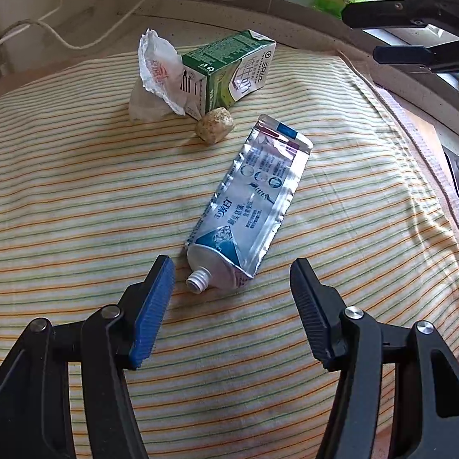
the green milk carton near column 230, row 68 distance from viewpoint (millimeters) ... 209
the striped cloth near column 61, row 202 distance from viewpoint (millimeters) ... 181
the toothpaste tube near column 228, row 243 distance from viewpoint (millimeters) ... 169
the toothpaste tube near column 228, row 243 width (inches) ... 2.2
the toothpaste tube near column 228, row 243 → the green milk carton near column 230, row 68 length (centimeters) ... 15.1
